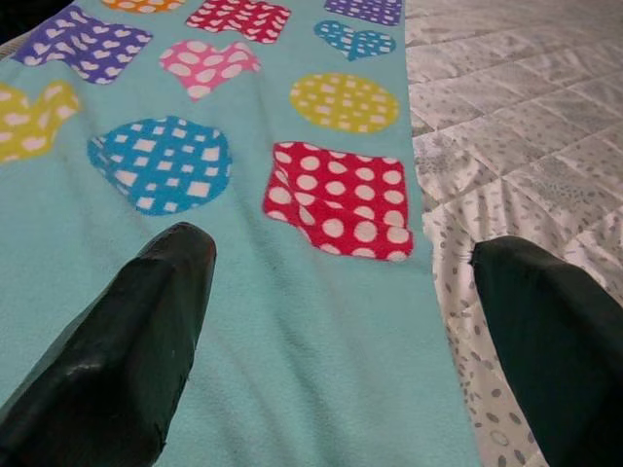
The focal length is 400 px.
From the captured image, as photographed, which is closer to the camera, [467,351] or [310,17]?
[467,351]

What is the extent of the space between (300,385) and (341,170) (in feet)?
0.70

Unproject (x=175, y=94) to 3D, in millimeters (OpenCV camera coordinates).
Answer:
(-144, -147, 425)

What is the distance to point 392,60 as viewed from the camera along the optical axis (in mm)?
568

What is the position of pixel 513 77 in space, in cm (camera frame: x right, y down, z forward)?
(31.2, -23.6, 60.4)

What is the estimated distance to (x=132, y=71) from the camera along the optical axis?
443 millimetres

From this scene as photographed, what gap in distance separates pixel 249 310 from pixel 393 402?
4.26 inches

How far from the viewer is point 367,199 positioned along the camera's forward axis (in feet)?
1.19

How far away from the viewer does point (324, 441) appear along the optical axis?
222 millimetres

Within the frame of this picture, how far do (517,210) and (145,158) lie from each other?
36.1 cm

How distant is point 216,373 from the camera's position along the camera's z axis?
233mm

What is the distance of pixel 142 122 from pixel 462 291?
1.093 feet

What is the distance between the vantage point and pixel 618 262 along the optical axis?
36.7 centimetres

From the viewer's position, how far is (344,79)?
19.94 inches

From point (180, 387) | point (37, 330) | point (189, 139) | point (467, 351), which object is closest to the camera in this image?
point (180, 387)

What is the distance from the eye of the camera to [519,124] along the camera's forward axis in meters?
0.51

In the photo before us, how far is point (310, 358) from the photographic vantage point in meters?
0.25

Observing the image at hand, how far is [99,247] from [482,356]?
0.932 ft

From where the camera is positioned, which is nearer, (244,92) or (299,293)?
(299,293)

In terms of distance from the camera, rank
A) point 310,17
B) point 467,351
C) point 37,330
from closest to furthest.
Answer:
1. point 37,330
2. point 467,351
3. point 310,17

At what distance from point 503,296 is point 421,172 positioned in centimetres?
33.9

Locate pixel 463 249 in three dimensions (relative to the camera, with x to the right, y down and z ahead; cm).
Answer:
(13.6, 1.6, 35.0)

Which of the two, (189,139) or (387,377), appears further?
(189,139)
